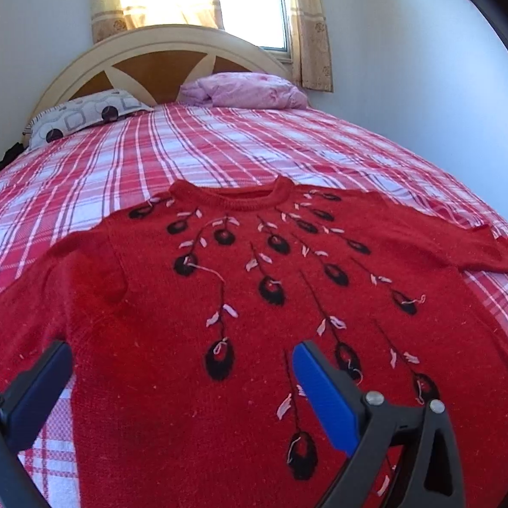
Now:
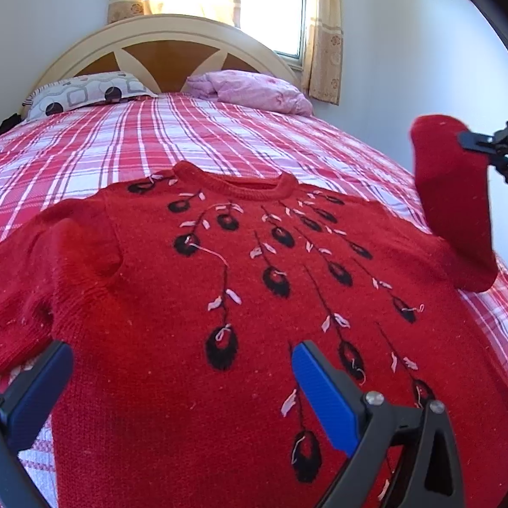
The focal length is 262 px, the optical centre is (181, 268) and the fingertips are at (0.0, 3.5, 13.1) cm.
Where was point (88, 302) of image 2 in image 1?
[97, 329]
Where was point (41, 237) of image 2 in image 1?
[53, 271]
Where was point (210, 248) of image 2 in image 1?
[207, 266]
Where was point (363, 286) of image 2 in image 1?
[360, 285]
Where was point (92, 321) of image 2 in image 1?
[102, 345]
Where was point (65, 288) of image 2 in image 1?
[76, 319]
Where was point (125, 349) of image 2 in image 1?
[133, 368]
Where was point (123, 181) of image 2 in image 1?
[124, 207]
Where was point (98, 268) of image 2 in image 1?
[106, 297]
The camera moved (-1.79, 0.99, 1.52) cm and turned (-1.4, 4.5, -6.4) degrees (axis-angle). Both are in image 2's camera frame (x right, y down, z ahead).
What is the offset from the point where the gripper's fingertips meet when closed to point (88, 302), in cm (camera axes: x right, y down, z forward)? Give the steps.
Match in image 1: (97, 329)
Lens distortion: too large to triangulate
Depth by eye ≈ 14.4 cm
Right of the camera ≈ -5.4 cm
Down from the camera ≈ 1.9 cm
From the fingertips = (right, down, depth) - fingertips = (-5.4, 1.9, 14.4) - (0.0, 3.5, 13.1) = (-5.4, -1.6, 1.3) cm
Between the fingers? no
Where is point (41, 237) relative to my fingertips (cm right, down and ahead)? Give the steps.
Match in image 1: (53, 271)
Lens distortion: too large to triangulate
Depth by eye ≈ 20.8 cm
Right of the camera ≈ -12.5 cm
Down from the camera ≈ -2.8 cm
From the fingertips = (right, down, depth) - fingertips = (-12.5, -2.8, 20.8) - (0.0, 3.5, 13.1) = (-12.5, -6.3, 7.7) cm
Between the fingers? no
